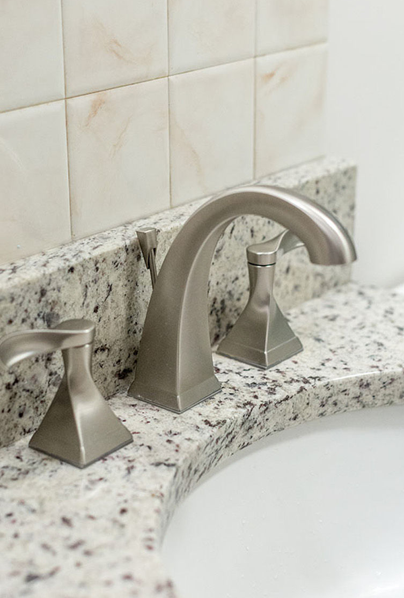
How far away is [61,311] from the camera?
0.84m

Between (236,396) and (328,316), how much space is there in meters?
0.24

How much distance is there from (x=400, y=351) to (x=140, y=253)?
1.01 ft

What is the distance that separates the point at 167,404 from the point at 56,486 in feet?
0.52

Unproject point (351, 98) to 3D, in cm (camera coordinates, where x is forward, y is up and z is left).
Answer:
(122, 26, -19)

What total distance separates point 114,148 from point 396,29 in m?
0.54

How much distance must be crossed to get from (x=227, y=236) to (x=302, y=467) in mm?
253

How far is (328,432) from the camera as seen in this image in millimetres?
970

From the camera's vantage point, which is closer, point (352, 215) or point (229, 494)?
point (229, 494)

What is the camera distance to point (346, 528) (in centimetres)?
97

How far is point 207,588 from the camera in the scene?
0.85m

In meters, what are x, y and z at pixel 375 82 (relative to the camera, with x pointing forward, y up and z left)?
(1.25, 0.29, -0.23)

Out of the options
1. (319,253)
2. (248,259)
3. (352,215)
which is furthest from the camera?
(352,215)

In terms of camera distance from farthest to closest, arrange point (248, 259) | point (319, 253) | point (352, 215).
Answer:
point (352, 215), point (248, 259), point (319, 253)

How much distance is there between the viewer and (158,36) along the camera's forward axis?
0.91 m

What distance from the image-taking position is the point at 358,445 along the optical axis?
99cm

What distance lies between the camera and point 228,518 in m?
0.89

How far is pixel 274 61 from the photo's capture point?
1.06 meters

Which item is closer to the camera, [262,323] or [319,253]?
[319,253]

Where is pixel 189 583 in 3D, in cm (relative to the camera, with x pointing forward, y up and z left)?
(82, -25, 1)

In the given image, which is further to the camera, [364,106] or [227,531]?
[364,106]

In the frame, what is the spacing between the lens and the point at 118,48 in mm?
877

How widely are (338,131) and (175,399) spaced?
487mm
